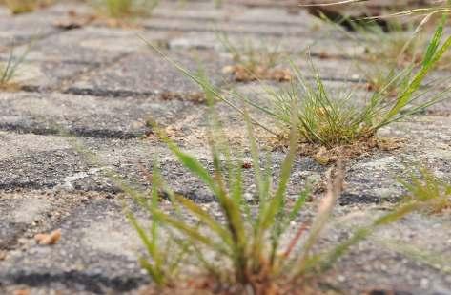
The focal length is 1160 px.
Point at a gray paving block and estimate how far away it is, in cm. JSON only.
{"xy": [225, 27], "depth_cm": 134.7}
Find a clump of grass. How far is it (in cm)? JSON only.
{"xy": [340, 108], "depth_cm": 81.5}
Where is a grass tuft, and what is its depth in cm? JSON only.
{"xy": [242, 223], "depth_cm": 63.0}
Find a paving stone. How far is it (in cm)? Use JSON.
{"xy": [270, 44], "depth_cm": 119.3}
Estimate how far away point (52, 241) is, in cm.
68.8
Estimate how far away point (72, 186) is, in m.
0.762
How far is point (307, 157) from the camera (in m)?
0.800
